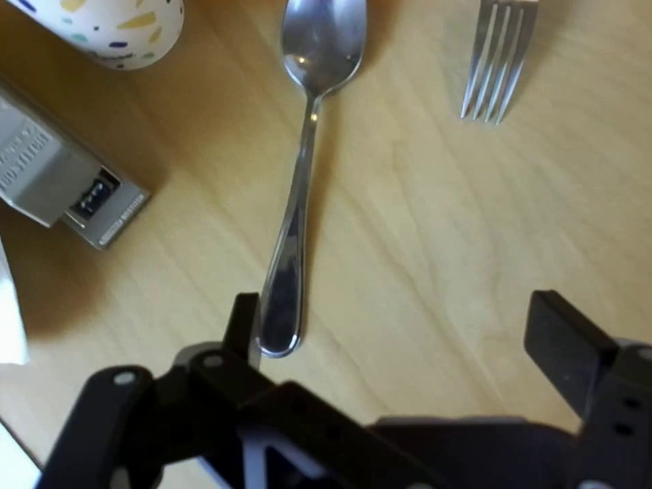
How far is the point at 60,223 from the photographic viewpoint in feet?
0.791

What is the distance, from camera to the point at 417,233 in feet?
0.816

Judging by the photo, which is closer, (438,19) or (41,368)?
(41,368)

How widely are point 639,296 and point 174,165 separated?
24.0 centimetres

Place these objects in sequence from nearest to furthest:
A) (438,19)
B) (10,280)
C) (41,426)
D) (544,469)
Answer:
(544,469) < (10,280) < (41,426) < (438,19)

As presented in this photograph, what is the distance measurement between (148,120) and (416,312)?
0.539 ft

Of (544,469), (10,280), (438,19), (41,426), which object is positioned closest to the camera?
(544,469)

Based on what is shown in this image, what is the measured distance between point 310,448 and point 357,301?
16.4 centimetres

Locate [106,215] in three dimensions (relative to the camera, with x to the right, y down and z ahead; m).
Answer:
(-0.104, -0.014, 0.232)

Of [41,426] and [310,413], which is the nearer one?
[310,413]

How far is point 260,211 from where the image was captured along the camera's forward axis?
0.807 feet

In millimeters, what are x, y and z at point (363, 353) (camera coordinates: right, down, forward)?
(18, 53, 242)

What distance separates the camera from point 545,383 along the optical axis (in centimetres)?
24.5

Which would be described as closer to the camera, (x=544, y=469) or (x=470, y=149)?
(x=544, y=469)

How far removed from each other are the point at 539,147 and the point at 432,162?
2.17 inches

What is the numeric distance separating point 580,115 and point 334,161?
0.419 feet

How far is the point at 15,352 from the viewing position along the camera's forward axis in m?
0.220

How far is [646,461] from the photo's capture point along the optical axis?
0.078m

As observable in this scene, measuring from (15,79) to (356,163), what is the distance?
17.8 centimetres

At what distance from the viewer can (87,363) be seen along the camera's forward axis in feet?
0.773

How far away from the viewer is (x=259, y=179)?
24.8 centimetres

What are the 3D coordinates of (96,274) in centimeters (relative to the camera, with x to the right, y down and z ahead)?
(-11.3, 1.5, 24.0)

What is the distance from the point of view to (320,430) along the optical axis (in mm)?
85
